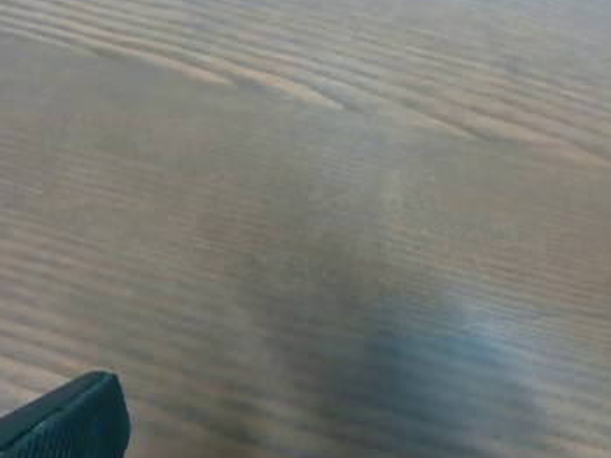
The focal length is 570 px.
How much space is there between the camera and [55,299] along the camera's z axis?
0.236m

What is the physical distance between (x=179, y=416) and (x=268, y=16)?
0.806 feet

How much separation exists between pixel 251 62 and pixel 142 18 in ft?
0.239

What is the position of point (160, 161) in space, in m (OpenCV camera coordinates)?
(-0.068, -0.032, 0.280)

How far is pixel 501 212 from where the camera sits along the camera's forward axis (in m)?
0.272

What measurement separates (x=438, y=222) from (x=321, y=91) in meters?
0.104

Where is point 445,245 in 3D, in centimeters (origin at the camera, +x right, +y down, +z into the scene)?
(6.5, 0.8, 25.9)

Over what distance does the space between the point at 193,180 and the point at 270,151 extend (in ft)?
0.133

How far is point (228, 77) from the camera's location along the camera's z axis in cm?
31.8

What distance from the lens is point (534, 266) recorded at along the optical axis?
254 millimetres

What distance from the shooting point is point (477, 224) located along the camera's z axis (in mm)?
267

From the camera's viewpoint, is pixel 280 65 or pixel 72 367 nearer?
pixel 72 367

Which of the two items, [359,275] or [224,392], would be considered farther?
[359,275]

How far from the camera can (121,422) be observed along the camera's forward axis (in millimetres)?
104

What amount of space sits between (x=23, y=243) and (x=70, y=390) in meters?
0.180

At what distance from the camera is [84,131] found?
0.948ft

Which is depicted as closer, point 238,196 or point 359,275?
point 359,275

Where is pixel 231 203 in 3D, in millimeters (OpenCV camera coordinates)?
(-32, -12, 267)

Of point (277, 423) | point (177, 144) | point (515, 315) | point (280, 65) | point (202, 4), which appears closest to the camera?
point (277, 423)

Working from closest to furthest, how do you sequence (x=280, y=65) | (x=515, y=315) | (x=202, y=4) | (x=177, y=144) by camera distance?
(x=515, y=315) → (x=177, y=144) → (x=280, y=65) → (x=202, y=4)

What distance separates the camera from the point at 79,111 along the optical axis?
0.973 ft

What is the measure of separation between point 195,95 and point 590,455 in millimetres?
250

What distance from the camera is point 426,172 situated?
0.936ft
